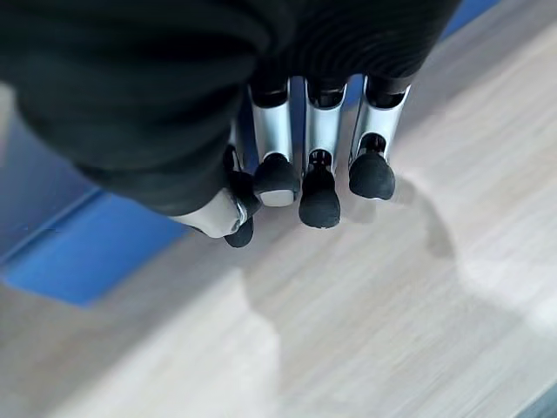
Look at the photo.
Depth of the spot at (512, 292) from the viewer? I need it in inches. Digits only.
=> 4.7
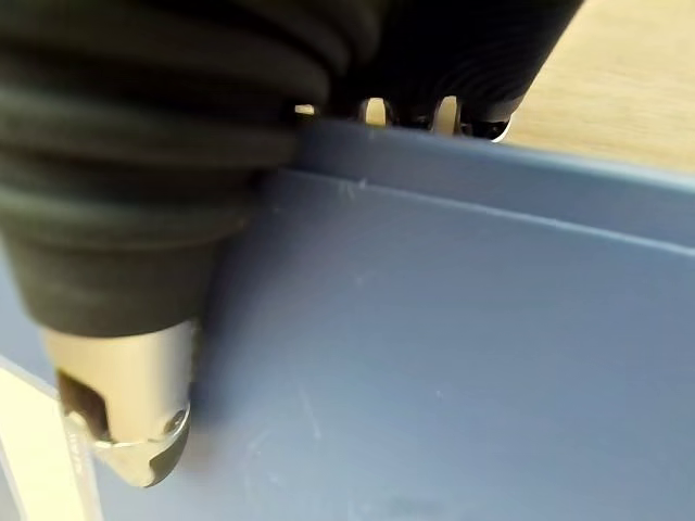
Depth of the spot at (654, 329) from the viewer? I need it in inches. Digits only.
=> 2.8
